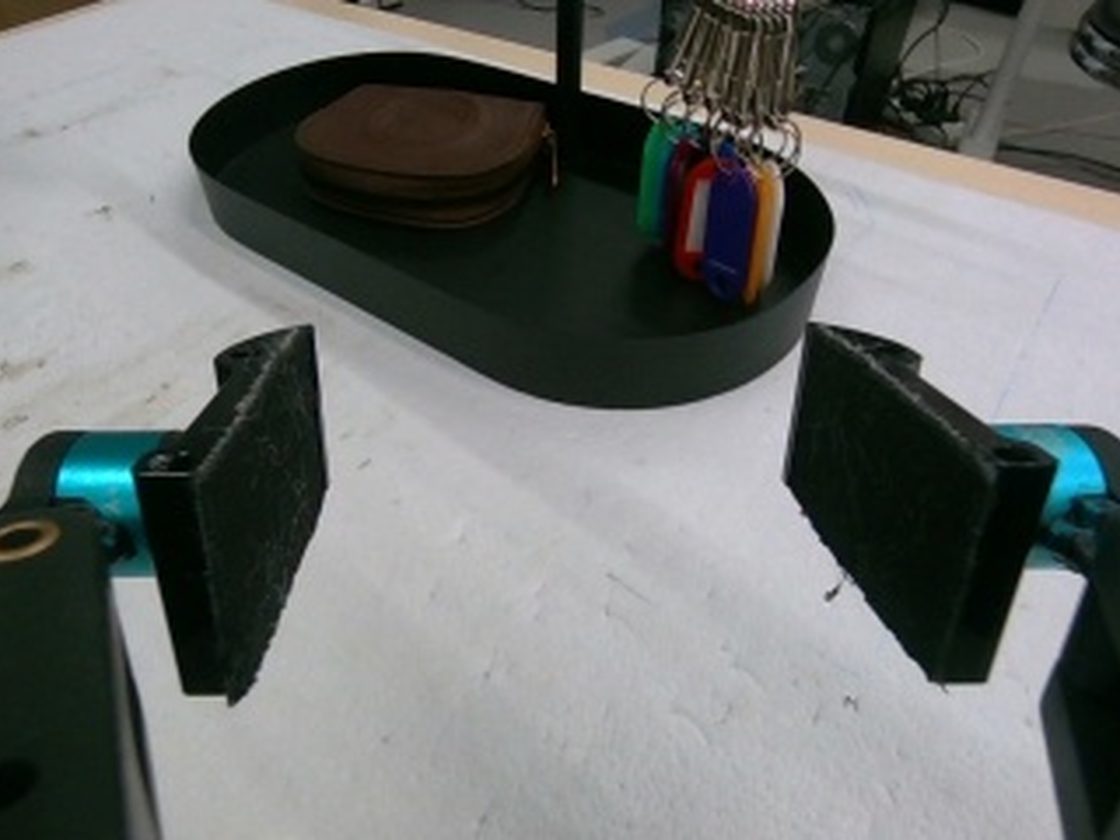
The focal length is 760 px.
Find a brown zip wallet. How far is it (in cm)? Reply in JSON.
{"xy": [418, 152], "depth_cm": 32.6}
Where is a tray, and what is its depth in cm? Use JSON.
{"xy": [540, 295], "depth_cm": 29.0}
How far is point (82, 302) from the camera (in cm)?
30.7
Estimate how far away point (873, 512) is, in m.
0.092
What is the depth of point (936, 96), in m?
1.719
